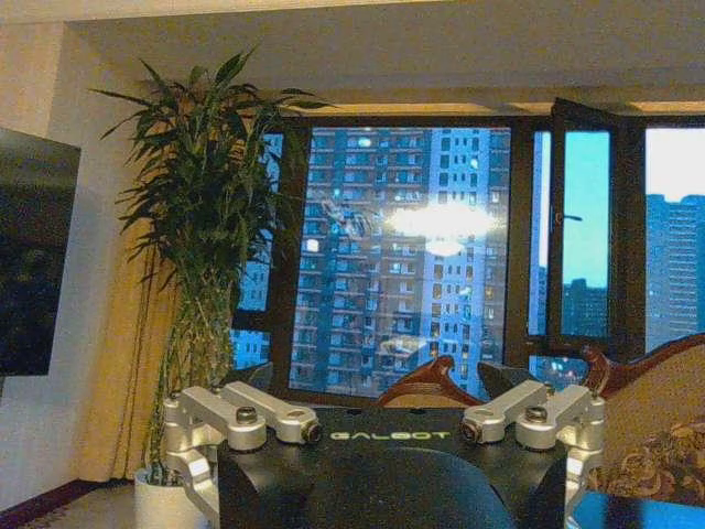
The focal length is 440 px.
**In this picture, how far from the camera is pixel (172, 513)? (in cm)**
Approx. 154.8 cm.

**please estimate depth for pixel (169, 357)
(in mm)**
Approx. 1668 mm.

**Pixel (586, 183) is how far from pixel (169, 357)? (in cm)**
Approx. 227.4 cm.

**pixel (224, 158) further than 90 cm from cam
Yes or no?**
Yes.

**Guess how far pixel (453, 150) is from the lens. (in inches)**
Approx. 101.4 in.

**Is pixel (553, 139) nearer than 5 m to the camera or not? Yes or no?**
Yes.

